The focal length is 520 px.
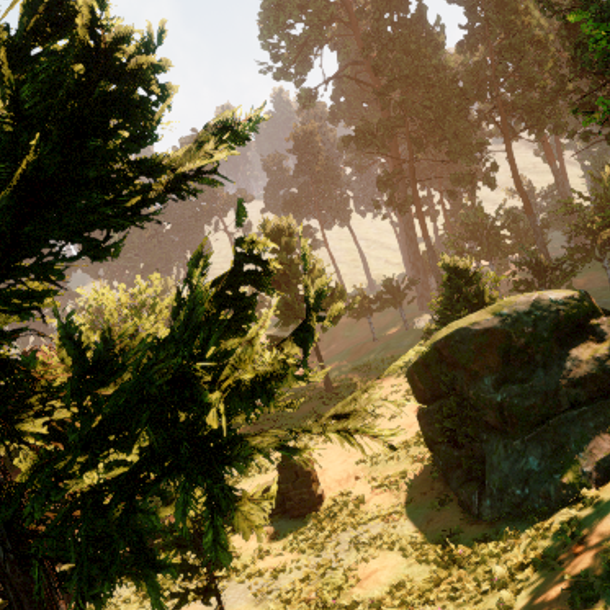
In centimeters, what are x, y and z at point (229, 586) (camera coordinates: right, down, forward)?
(-205, 771, 1504)

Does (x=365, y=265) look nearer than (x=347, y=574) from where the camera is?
No

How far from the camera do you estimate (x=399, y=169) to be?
48.0 m

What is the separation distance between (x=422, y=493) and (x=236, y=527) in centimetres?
1469

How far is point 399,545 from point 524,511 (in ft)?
11.0

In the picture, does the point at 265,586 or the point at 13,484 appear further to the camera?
the point at 265,586

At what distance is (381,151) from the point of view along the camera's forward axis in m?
48.3

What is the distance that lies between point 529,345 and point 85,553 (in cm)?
1169

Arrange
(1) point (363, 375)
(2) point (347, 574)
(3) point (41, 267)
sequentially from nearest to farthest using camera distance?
1. (3) point (41, 267)
2. (2) point (347, 574)
3. (1) point (363, 375)

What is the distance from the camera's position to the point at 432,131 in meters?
43.5

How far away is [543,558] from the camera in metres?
10.6

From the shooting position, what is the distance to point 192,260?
4.78 metres

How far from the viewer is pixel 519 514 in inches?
497

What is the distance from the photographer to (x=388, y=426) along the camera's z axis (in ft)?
80.2

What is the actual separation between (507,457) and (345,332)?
47262mm

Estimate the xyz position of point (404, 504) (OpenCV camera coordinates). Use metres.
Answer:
(3.06, 6.02, 16.26)

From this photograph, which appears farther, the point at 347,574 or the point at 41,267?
the point at 347,574

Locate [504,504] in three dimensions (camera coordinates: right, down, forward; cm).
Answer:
(486, 480, 1290)

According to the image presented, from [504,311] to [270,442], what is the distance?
34.8 ft

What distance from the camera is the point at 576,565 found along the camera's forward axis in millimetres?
9644

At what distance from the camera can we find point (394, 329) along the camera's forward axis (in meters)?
50.5

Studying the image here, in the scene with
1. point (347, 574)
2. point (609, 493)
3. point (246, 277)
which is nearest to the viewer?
point (246, 277)

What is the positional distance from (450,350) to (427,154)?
50.8 meters
